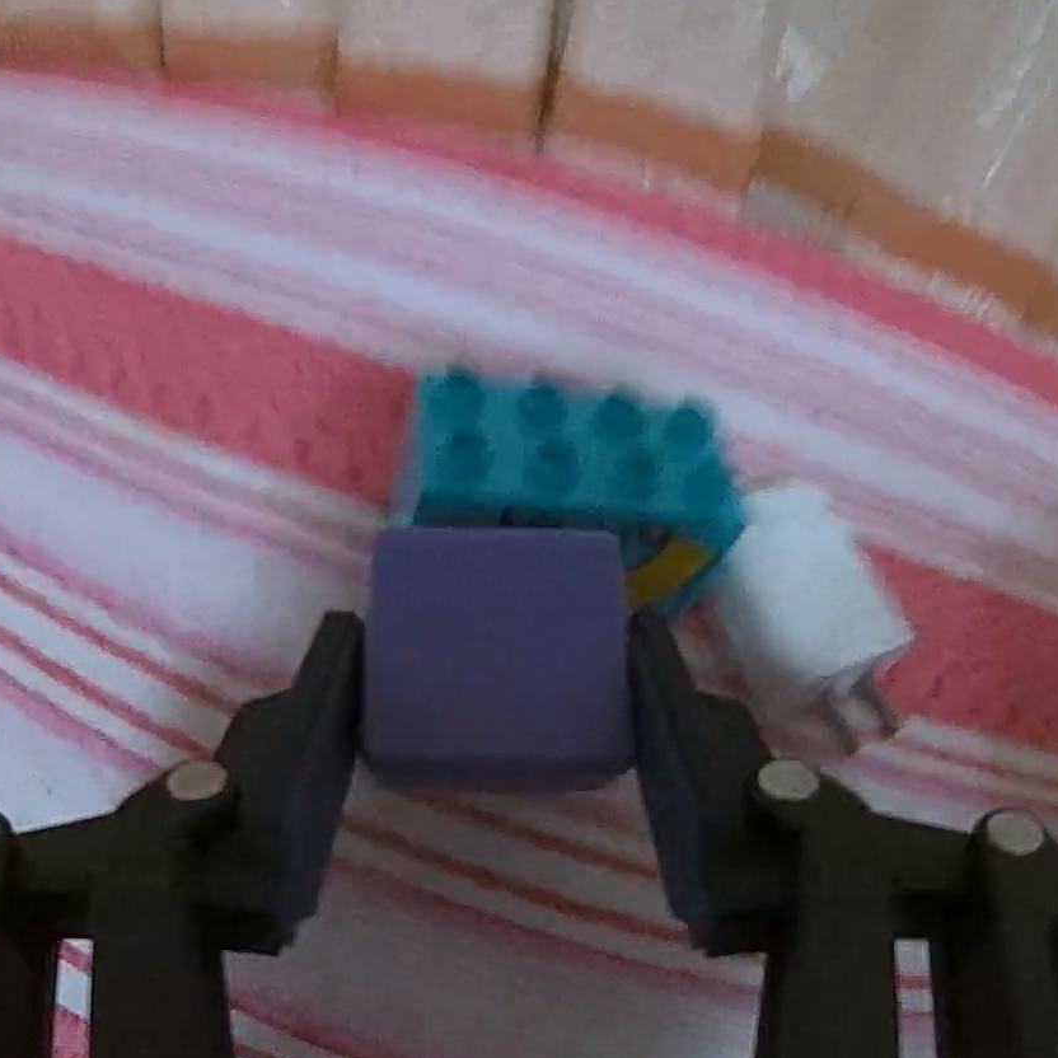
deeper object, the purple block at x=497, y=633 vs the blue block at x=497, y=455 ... the blue block
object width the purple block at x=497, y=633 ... 3.7 centimeters
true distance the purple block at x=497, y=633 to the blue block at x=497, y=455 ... 4.0 centimeters
